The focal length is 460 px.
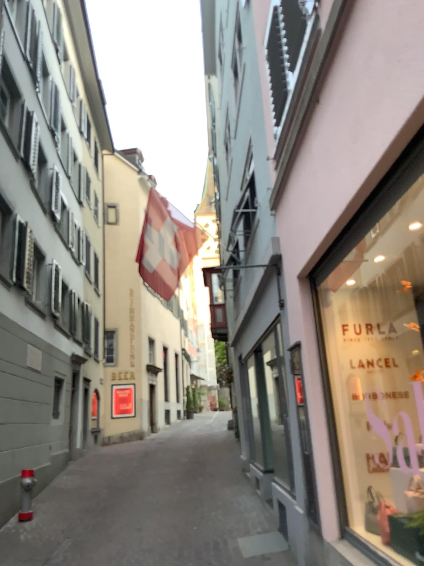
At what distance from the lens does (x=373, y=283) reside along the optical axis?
404 cm

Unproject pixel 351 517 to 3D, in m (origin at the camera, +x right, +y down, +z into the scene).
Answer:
(1.10, 1.88, 3.70)

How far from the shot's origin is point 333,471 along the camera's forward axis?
12.3 feet

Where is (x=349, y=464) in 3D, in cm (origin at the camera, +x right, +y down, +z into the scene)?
(112, 151, 382)

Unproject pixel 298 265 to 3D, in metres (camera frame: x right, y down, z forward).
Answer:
(0.71, -0.13, 3.88)

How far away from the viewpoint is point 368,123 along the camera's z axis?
7.79 feet

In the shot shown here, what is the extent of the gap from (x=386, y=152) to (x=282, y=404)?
131 inches

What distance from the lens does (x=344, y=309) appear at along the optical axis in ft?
13.7

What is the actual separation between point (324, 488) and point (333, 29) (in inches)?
130

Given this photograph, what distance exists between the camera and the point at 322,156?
322 cm

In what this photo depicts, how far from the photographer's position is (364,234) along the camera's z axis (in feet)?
9.74

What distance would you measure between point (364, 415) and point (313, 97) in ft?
8.37

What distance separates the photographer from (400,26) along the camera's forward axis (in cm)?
198

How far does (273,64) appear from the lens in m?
4.11

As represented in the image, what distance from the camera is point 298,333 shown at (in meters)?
4.19
